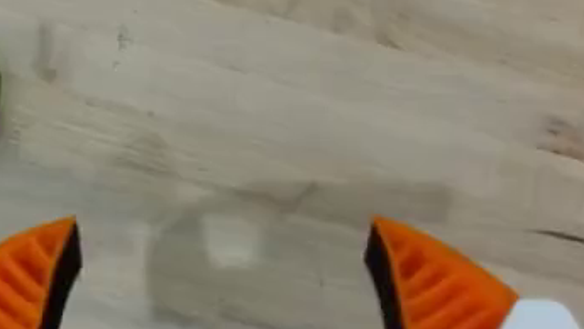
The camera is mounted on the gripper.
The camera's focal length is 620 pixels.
### In this picture, how far from the camera is the spot at (224, 133), in millimetres? Leave out the unit.
466

### How far does the spot at (93, 250) lie from the point of view of this shot, in millimetres? Leave out the unit.
445

### Please report the distance between the lens and the spot at (156, 304). Measure in millimetres. Leave out the unit.
450

### Let me know the depth of the spot at (148, 66). Measure in millimetres. Leave out the unit.
461

### Give an estimate of the distance between the spot at (156, 304) and the spot at (224, 133). Measure in millimetres. Leave out the unit.
138

